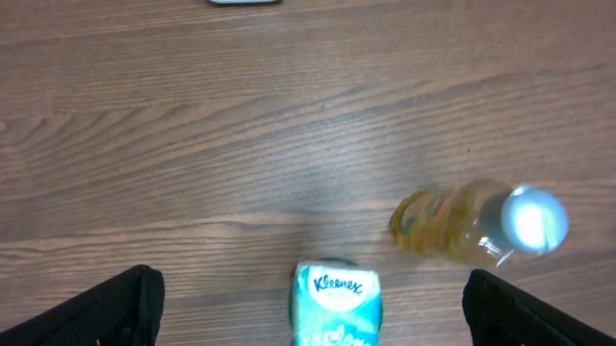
With the teal packet as the goal, is the required motion of the bottle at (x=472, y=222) to the left or to the right in the image? Left.
To get to the bottle, does the teal packet need to travel up or down in the frame? Up.
